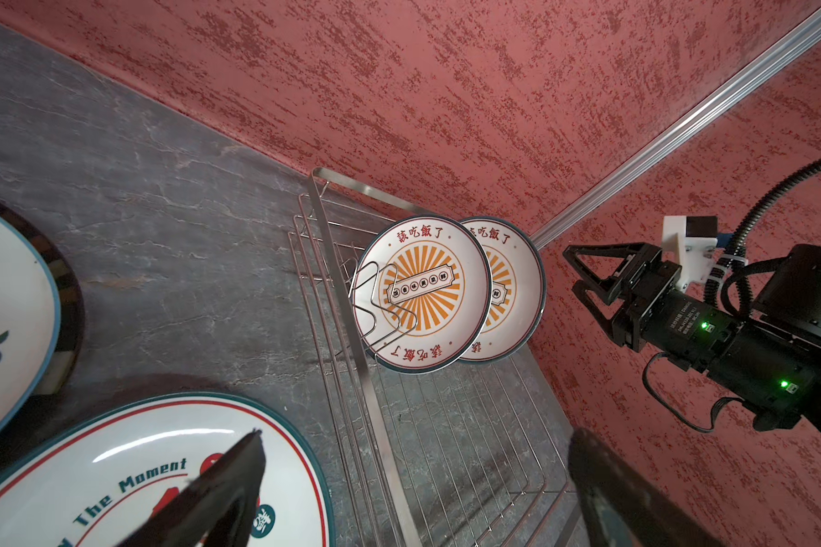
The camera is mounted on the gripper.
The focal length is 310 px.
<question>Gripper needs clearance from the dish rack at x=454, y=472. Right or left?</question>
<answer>left</answer>
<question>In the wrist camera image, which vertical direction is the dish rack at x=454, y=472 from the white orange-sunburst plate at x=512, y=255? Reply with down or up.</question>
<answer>down</answer>
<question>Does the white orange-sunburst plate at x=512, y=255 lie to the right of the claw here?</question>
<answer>yes</answer>
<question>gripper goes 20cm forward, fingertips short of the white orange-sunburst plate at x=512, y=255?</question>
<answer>yes</answer>
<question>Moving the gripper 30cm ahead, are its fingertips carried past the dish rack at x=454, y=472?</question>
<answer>yes</answer>
